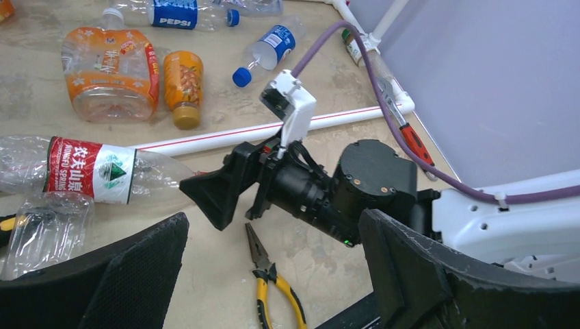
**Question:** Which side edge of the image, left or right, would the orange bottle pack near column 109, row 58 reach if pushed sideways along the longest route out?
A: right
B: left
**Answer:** A

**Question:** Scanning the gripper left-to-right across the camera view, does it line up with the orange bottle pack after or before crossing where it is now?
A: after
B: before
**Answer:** B

